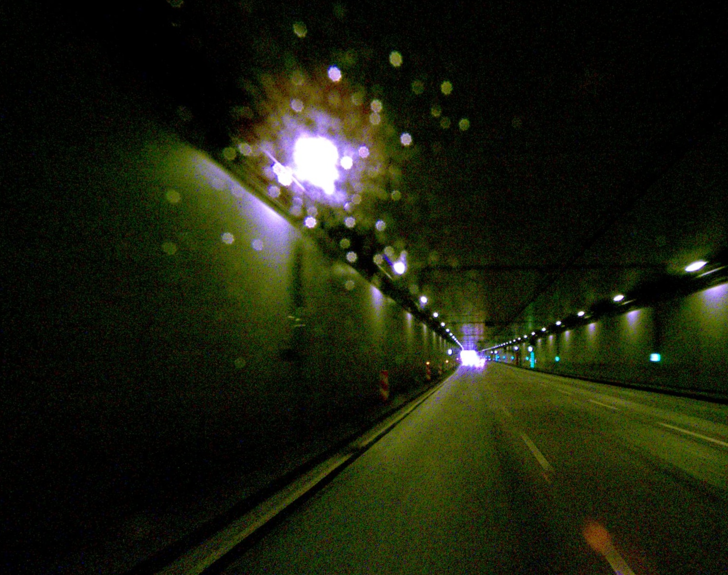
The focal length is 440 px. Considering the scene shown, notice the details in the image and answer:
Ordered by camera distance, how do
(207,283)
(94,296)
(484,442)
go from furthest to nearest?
(484,442), (207,283), (94,296)

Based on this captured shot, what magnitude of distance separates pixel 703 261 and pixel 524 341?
200 feet

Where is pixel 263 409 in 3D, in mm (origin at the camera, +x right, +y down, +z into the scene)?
(-1602, 2014, 7599)

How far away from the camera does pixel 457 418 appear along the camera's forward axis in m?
12.3

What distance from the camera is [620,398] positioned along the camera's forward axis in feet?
50.3

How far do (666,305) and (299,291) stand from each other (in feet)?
57.1

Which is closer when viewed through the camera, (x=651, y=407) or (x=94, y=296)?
(x=94, y=296)

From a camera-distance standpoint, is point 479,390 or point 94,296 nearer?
point 94,296

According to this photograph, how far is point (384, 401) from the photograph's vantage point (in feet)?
50.5

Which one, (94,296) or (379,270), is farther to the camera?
(379,270)

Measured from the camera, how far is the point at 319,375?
33.5 ft

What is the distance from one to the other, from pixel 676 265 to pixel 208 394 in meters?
15.6

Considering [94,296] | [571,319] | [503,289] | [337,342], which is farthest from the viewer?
[571,319]

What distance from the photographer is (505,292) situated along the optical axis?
21.9 m

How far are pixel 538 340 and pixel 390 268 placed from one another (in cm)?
4699

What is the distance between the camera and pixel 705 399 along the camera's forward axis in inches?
486

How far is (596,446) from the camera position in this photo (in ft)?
23.9

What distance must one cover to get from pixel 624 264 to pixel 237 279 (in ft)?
44.3

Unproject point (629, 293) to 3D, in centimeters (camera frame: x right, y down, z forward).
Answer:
(1383, 5, 2107)

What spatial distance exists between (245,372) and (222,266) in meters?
1.57

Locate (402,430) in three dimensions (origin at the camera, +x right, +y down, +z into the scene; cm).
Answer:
(93, 351, 1062)

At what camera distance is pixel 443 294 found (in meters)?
23.3

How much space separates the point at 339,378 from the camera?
37.9ft
